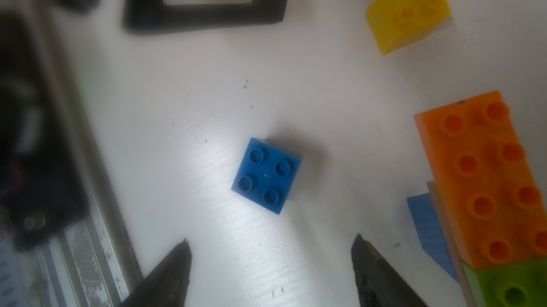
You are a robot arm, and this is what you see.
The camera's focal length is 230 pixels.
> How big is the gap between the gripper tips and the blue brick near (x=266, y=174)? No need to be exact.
41 millimetres
